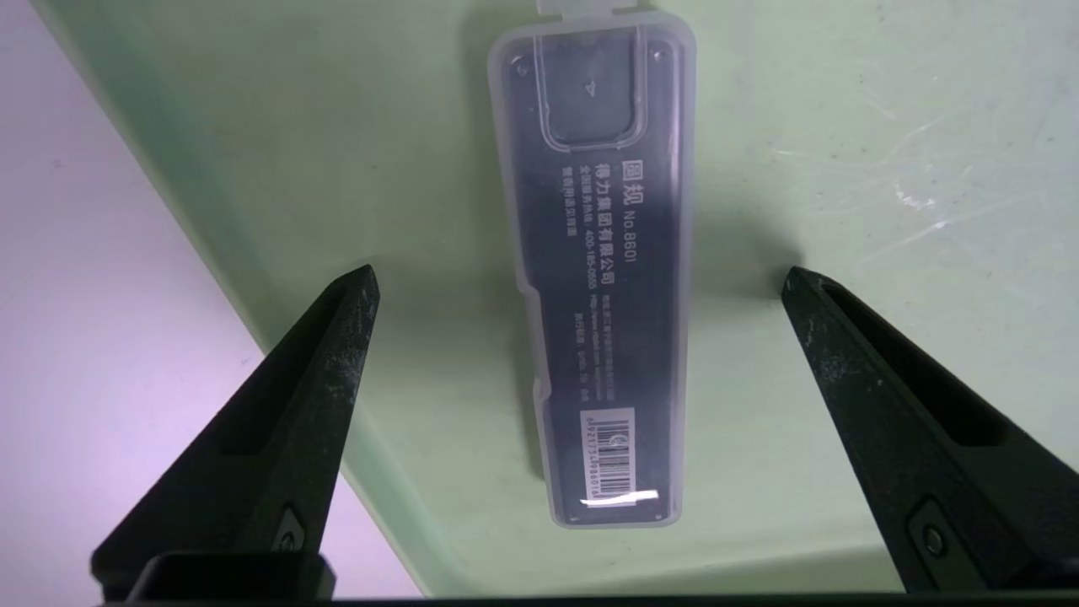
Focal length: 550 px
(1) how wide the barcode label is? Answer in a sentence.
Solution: Side to side, the width of the barcode label is about 1.3 centimeters.
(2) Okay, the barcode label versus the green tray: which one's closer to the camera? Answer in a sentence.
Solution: Of the barcode label and the green tray, the shallower in depth is the green tray.
